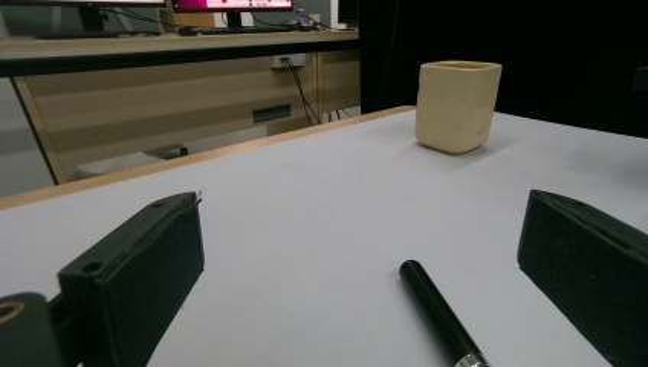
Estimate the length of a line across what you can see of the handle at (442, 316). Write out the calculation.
Physical size ≈ 1.4 cm
Opposite edges: (431, 323), (452, 310)
Size in the image = √((452 - 431)² + (323 - 310)²) = 25 px
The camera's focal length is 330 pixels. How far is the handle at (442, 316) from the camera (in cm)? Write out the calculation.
Depth = focal length × physical size / size in the image = 330 × 1.4 / 25 = 18.5 cm
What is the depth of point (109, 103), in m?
1.231
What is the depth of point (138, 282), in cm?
6.4
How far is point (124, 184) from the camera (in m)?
0.379
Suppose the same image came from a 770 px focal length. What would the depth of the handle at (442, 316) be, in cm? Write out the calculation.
Depth = focal length × physical size / size in the image = 770 × 1.4 / 25 = 43.1 cm
